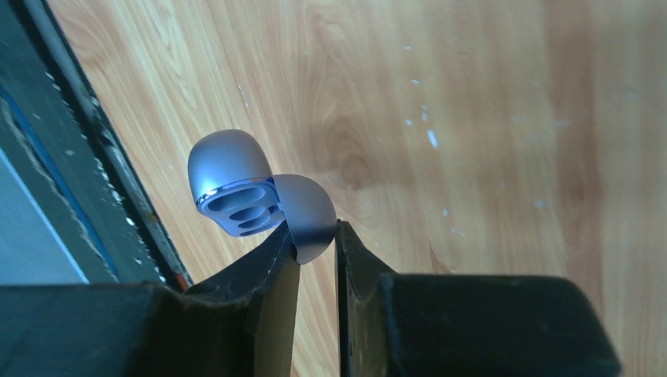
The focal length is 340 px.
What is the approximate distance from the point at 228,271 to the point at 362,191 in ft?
0.336

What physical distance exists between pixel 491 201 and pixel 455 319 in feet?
0.459

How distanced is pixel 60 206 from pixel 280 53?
275mm

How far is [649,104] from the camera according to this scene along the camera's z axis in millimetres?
119

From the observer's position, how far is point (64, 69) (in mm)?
244

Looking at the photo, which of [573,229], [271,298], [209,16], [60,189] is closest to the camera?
[271,298]

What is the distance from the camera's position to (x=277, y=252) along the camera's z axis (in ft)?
0.348

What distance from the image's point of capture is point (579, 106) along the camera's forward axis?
0.418 ft

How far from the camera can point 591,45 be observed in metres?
0.118

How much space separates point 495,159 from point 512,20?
5.5 cm

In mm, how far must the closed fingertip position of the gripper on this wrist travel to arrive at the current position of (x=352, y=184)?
41

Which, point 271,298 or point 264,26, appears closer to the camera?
point 271,298

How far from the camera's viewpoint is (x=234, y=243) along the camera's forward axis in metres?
0.239

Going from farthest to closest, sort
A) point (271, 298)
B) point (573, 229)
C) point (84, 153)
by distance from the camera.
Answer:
point (84, 153), point (573, 229), point (271, 298)

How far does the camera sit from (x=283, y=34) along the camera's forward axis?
16.0 centimetres

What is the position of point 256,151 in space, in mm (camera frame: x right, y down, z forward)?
(-25, -12, 114)

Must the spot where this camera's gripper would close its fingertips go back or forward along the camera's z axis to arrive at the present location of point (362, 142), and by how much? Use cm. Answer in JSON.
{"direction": "forward", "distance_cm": 1.9}

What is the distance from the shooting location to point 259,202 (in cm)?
11.8

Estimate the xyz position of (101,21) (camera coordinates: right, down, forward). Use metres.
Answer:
(-0.136, -0.098, 0.199)

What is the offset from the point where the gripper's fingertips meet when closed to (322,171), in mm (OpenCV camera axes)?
(2, -26, 35)

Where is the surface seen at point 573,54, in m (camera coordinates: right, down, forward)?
(0.088, -0.048, 0.121)

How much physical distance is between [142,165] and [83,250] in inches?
6.07

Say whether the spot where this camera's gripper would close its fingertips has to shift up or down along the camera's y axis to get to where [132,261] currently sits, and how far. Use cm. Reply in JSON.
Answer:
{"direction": "down", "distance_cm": 5.0}

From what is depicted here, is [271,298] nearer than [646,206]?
Yes

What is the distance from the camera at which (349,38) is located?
14.9cm

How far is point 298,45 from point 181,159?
11.6cm

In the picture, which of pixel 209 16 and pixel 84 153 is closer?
pixel 209 16
